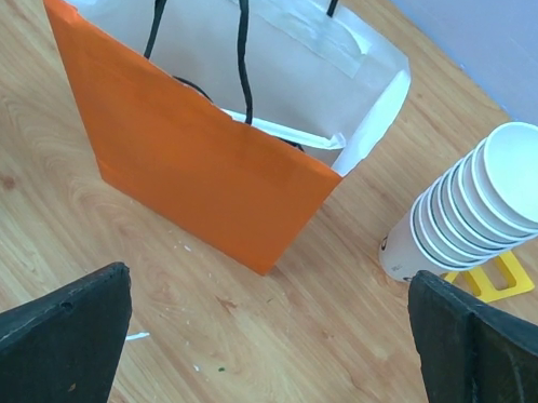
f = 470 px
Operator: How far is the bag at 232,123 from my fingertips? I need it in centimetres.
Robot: 14.5
